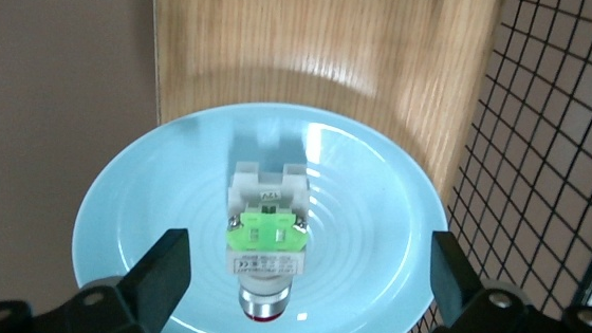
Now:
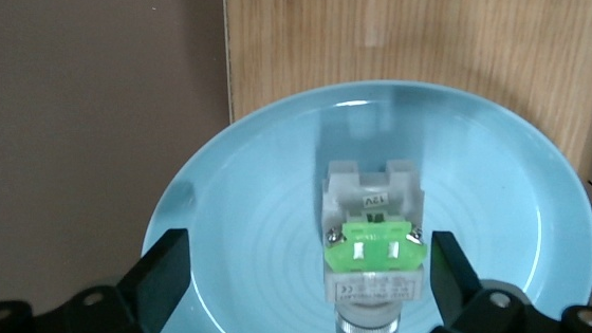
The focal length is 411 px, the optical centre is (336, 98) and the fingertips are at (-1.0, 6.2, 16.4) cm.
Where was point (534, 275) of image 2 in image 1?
[406, 259]
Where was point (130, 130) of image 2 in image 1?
[78, 106]
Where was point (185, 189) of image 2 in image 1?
[117, 174]
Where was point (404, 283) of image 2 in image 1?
[289, 261]
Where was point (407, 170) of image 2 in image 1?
[299, 173]
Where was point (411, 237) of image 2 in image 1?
[296, 226]
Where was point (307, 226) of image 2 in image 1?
[220, 212]
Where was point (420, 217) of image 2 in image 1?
[306, 210]
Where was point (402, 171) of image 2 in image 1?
[294, 174]
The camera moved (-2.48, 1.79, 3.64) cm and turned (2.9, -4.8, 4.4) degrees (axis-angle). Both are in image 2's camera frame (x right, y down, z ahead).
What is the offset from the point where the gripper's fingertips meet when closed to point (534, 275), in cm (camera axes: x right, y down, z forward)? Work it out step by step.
Match in image 1: (406, 259)
Lens distortion: small
With the camera's turn undone = (406, 259) rotated by (-2.9, 4.8, -4.4) degrees = (458, 279)
Parallax in x = 458 - 534 = -76 px
Pixels from centre = 458 - 336 = 122 px
Depth = (focal length · move right - pixels from centre · move ahead) / parallax = (411 · (-2.48) - 122 · 3.64) / (-76) = (-1019.28 - 444.08) / (-76) = -1463.36 / (-76) = 19.3 cm
Right of the camera ≈ 9.4 cm
Down from the camera ≈ 8.4 cm
Offset = (right, down, depth) - fingertips = (9.4, 8.4, 19.3) - (-1.0, 6.2, 16.4) = (10.4, 2.2, 2.9) cm
Between the fingers? no
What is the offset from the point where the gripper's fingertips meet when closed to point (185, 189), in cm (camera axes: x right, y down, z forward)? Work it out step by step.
Match in image 1: (117, 174)
Lens distortion: small, but the parallax is too slight for a reliable depth
Depth by eye ≈ 15.2 cm
Right of the camera = (x - centre x) · depth / focal length = (185 - 336) · 15.2 / 411 = -5.6 cm
Down from the camera = (y - centre y) · depth / focal length = (189 - 98) · 15.2 / 411 = 3.4 cm
Offset = (right, down, depth) - fingertips = (-5.6, 3.4, 15.2) - (-1.0, 6.2, 16.4) = (-4.6, -2.8, -1.2) cm
Between the fingers? no
